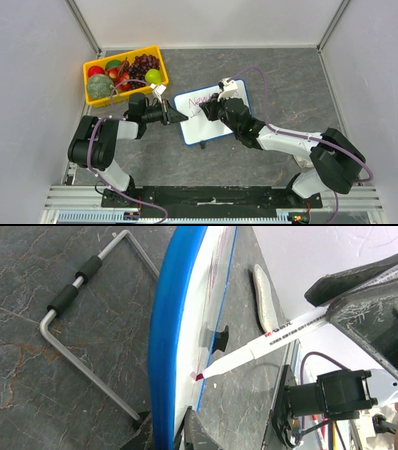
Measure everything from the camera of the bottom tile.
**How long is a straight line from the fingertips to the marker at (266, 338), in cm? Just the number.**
6.6

